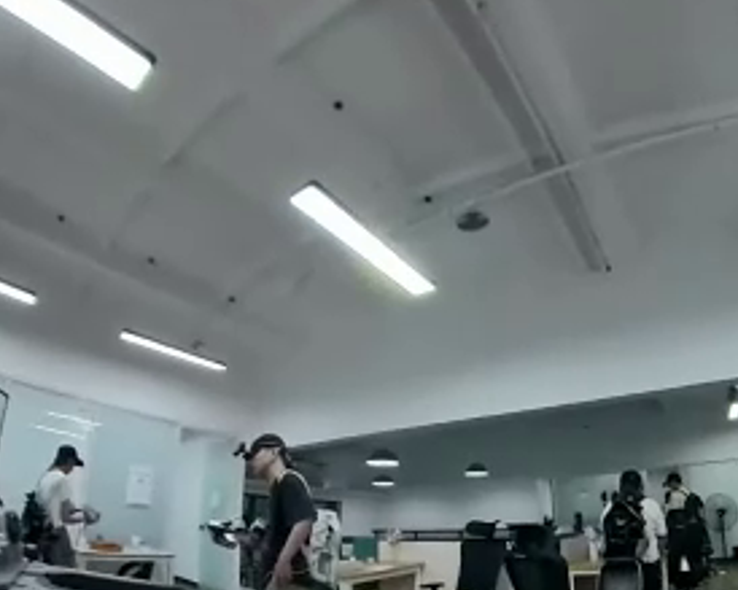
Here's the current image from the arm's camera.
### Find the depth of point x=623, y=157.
8.0 feet

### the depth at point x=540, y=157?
8.4 feet

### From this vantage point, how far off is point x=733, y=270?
8.0 feet

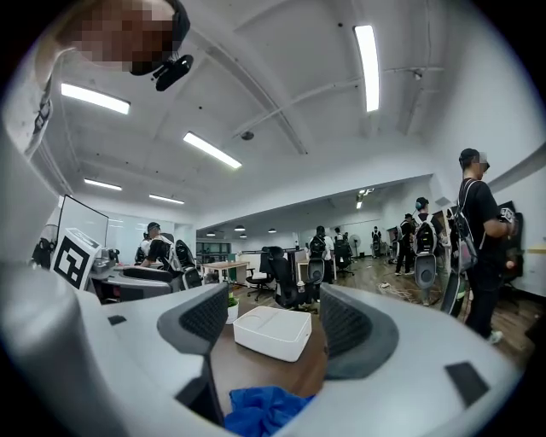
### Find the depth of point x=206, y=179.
13.2 feet

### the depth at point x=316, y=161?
9.1 feet

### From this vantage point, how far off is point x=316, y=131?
7.8 feet

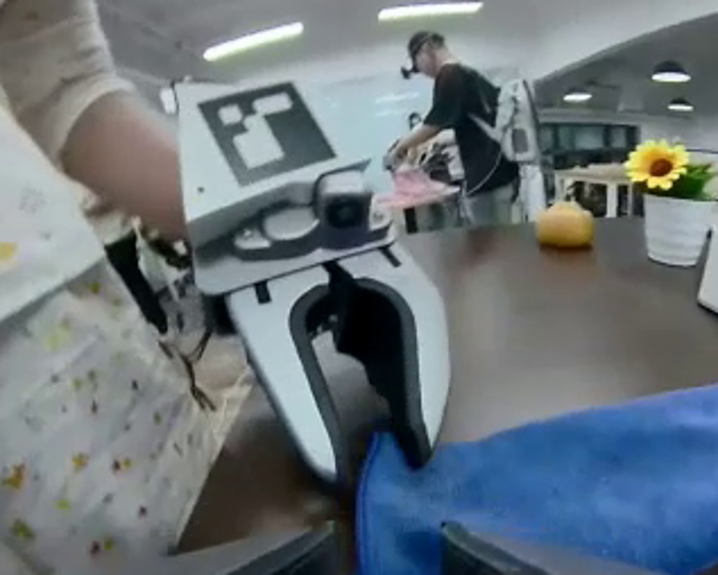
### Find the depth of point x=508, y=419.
0.6 feet

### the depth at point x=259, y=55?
14.9 feet

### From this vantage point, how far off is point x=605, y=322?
0.9 feet

